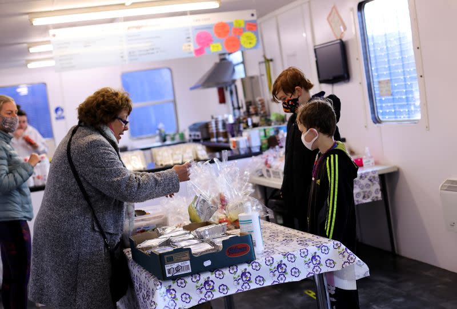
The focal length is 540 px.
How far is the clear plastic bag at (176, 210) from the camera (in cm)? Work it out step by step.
Edges: (173, 196), (182, 226)
Real span: about 19.5 cm
Span in the image = sqrt((182 - 173)^2 + (226 - 196)^2) = 31 px
Distance = focal length * real span / span in the image = 540 * 19.5 / 31 = 339.7 cm
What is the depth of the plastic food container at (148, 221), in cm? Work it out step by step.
Edges: (134, 223), (167, 215)
Real span: about 19.8 cm
Span in the image = sqrt((167 - 134)^2 + (223 - 215)^2) = 34 px
Distance = focal length * real span / span in the image = 540 * 19.8 / 34 = 314.5 cm
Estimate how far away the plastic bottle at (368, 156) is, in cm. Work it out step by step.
Edges: (367, 146), (368, 167)
Real span: about 18.7 cm
Span in the image = sqrt((368 - 367)^2 + (167 - 146)^2) = 21 px
Distance = focal length * real span / span in the image = 540 * 18.7 / 21 = 480.9 cm
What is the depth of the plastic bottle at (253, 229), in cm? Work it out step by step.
Edges: (251, 212), (257, 254)
Real span: about 18.6 cm
Span in the image = sqrt((257 - 251)^2 + (254 - 212)^2) = 42 px
Distance = focal length * real span / span in the image = 540 * 18.6 / 42 = 239.1 cm
